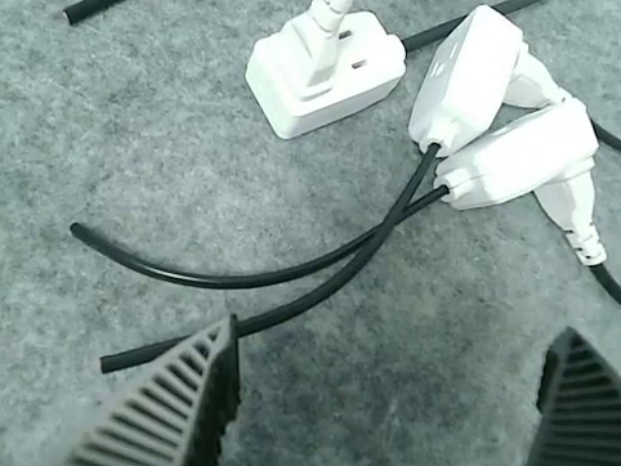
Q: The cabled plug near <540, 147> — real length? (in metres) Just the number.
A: 0.056
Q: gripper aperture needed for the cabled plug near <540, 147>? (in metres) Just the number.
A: 0.022
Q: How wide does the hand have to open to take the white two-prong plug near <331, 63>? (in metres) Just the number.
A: 0.052
